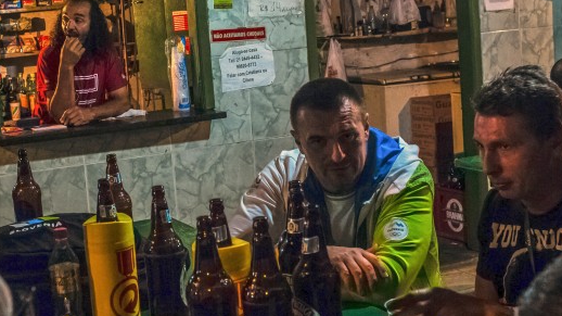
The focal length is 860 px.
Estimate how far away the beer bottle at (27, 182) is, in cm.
339.1
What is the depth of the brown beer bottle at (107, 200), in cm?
252.7
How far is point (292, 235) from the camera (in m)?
2.227
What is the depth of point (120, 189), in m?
3.352
